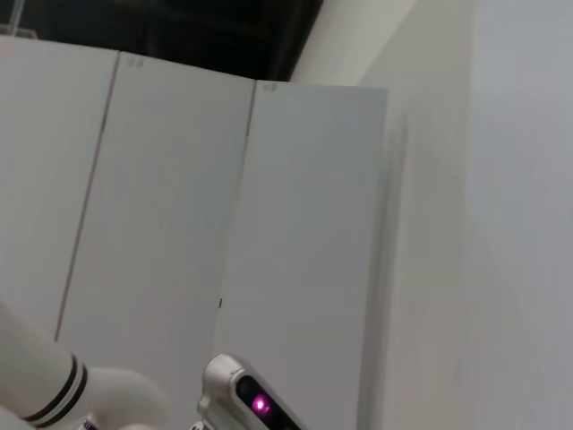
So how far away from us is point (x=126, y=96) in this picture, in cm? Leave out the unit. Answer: 149.1
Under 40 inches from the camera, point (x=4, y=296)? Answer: No
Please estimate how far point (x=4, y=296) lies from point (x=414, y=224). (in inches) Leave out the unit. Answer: 41.1
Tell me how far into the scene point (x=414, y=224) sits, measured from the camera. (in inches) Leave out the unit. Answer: 46.8
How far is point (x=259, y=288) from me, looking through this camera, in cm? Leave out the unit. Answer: 142.6
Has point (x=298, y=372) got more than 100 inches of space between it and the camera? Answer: No
